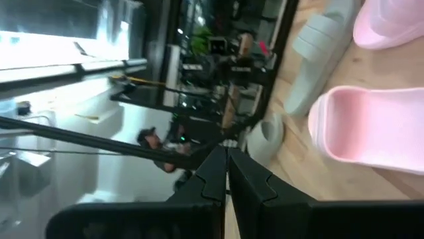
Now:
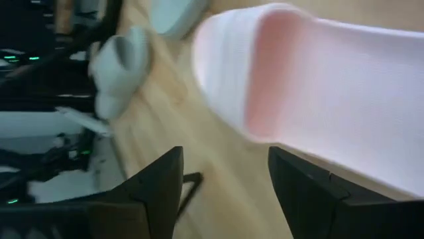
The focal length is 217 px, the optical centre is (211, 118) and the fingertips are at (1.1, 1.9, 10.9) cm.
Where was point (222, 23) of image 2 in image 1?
[319, 101]
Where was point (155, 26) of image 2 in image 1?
[286, 110]
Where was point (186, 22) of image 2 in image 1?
[307, 103]
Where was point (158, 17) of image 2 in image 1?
[289, 104]
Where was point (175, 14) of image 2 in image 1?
[299, 99]
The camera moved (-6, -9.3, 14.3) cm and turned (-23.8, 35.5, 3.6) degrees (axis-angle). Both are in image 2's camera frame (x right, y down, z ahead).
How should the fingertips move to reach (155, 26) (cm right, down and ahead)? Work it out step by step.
Match in image 1: (286, 110)
Lens distortion: small, but the point shifts too little to triangulate reliably
Depth ~ 29.3 cm
Right of the camera = (x - centre x) * depth / focal length = (155 - 211) * 29.3 / 217 = -7.6 cm
Down from the camera = (y - centre y) * depth / focal length = (26 - 118) * 29.3 / 217 = -12.4 cm
Offset = (right, down, depth) - fingertips = (-7.6, -12.4, 29.3) - (1.1, 1.9, 10.9) = (-8.7, -14.3, 18.4) cm
Between the fingers? no
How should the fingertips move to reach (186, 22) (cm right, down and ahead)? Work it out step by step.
Match in image 1: (307, 103)
Lens distortion: small
Without the rotation = (307, 103) rotated by (23.8, -35.5, -3.6) degrees = (163, 3)
Disparity in x = 163 - 186 = -23 px
Pixels from centre = 163 - 211 = -48 px
Depth = (focal length * move right - pixels from centre * move ahead) / disparity = (217 * (-6) - (-48) * 14.3) / (-23) = (-1302 - (-686.4)) / (-23) = -615.6 / (-23) = 26.8 cm
Right of the camera = (x - centre x) * depth / focal length = (186 - 211) * 26.8 / 217 = -3.1 cm
Down from the camera = (y - centre y) * depth / focal length = (22 - 118) * 26.8 / 217 = -11.9 cm
Offset = (right, down, depth) - fingertips = (-3.1, -11.9, 26.8) - (1.1, 1.9, 10.9) = (-4.2, -13.8, 15.9) cm
Between the fingers? no
